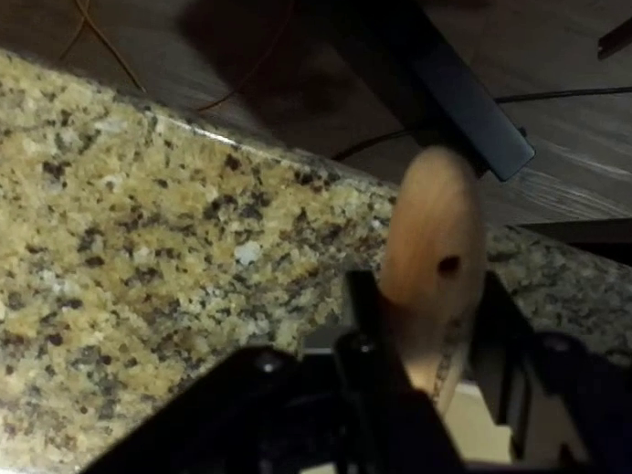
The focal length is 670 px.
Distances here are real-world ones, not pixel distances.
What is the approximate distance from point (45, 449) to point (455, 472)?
292 mm

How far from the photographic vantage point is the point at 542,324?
344mm

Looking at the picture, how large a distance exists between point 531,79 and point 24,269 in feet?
3.546

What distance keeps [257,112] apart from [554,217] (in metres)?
0.565

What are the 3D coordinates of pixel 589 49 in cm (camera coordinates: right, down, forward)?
(49.3, -33.8, 122.8)

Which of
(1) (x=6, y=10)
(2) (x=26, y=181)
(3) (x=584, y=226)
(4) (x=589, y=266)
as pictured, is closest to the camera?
(2) (x=26, y=181)

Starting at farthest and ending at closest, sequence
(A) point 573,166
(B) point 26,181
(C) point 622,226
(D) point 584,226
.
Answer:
1. (A) point 573,166
2. (D) point 584,226
3. (C) point 622,226
4. (B) point 26,181

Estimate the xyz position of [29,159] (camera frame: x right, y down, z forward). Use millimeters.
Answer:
(-139, -38, 324)

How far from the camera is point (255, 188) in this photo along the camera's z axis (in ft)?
1.092

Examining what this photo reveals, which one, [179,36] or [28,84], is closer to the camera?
[28,84]

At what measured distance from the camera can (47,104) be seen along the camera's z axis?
0.325 meters

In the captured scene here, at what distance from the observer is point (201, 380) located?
11.7 cm

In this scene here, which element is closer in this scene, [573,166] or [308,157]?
[308,157]

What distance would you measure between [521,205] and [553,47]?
29.0 centimetres

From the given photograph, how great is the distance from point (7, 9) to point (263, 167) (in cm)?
101.1

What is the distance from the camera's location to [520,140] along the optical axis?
1135 mm

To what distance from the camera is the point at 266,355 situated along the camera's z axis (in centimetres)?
12.4

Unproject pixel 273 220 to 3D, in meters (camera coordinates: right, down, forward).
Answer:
(-0.021, -0.008, 0.333)

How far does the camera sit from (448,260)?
0.148 meters

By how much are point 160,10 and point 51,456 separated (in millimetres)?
982

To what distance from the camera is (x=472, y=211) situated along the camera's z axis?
14.7 cm

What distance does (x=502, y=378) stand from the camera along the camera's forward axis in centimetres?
14.8

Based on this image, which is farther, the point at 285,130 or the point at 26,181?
the point at 285,130
